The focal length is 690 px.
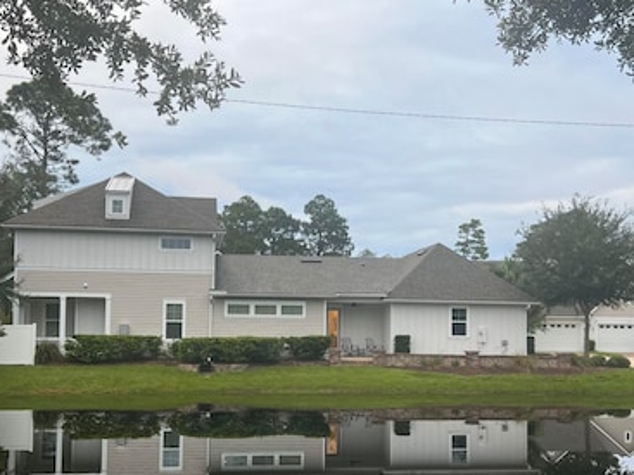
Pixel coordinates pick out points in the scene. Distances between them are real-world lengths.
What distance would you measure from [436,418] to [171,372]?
10.2 meters

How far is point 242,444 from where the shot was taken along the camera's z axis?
13.1 meters

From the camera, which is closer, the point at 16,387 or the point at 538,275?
the point at 16,387

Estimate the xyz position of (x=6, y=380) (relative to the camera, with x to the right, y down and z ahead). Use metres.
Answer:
(-9.97, 4.61, 21.78)

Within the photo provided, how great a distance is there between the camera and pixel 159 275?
1076 inches

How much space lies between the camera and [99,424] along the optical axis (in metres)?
15.5

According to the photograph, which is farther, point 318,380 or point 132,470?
point 318,380

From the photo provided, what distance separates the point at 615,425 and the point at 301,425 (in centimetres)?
777

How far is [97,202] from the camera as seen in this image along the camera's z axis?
28.3 metres

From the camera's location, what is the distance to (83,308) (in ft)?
90.5

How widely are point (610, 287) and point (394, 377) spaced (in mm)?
12129

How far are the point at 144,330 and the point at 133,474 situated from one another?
56.1 feet

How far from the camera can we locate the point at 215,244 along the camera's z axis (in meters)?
28.9

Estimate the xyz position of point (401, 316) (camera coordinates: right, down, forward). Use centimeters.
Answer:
(358, 341, 2928)

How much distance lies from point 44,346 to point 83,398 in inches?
225

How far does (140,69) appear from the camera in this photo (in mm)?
6355

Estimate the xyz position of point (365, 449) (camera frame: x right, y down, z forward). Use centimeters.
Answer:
(92, 406, 1293)

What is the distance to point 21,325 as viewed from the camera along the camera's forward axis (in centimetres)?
2491

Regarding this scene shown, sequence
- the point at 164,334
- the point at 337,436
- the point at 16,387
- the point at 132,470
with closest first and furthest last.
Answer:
1. the point at 132,470
2. the point at 337,436
3. the point at 16,387
4. the point at 164,334

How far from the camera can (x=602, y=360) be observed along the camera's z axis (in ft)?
99.1

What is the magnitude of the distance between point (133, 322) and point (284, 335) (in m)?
5.95

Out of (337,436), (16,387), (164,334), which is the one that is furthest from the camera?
(164,334)

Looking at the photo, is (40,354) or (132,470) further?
(40,354)
